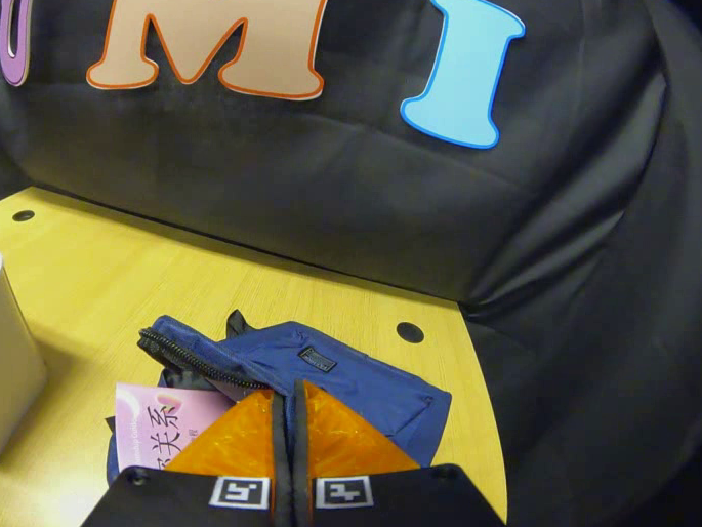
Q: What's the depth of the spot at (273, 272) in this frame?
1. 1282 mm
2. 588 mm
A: 2
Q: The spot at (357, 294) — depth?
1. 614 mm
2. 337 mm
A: 1
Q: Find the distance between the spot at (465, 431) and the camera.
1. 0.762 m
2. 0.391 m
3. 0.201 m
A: 2
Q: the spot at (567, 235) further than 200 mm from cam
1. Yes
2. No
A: 1
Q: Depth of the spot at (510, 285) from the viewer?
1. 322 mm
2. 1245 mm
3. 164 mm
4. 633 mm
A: 4
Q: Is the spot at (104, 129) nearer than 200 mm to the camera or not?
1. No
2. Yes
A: 1
